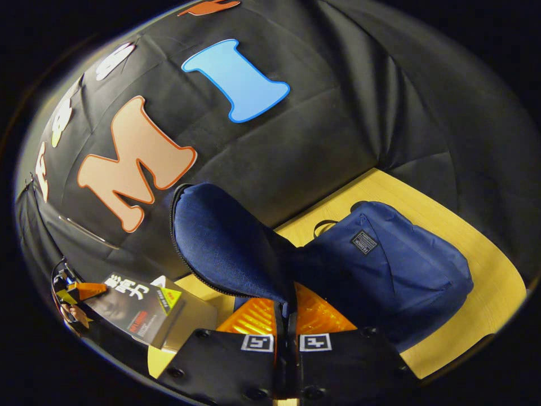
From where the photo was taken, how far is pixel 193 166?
382mm

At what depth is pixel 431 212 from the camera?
0.816ft

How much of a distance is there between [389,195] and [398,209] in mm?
55

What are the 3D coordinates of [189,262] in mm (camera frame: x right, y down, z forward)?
(-55, 44, 106)

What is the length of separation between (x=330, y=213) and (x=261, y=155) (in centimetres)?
23.4

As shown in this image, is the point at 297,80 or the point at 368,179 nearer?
the point at 297,80

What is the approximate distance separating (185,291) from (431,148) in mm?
828

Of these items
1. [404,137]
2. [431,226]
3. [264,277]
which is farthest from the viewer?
[404,137]

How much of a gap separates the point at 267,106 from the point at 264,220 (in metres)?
0.332

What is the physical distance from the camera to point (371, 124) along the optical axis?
1.203ft

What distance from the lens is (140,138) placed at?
33.0 centimetres

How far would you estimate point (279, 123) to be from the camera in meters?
0.357

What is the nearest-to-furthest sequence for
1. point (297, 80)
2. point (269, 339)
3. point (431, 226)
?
1. point (269, 339)
2. point (431, 226)
3. point (297, 80)

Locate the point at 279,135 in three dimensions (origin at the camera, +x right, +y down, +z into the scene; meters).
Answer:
(0.017, -0.170, 0.371)

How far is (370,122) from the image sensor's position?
0.364 m

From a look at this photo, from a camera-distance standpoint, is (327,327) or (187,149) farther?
(187,149)

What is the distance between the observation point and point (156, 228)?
1.513 feet

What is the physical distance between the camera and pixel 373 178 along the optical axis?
432 millimetres

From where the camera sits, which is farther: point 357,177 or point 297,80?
point 357,177

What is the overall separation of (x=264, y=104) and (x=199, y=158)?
0.195m

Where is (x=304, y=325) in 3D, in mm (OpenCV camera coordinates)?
(16, 75, 75)

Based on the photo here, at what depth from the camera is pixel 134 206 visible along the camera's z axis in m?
0.410

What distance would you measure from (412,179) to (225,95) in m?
0.571
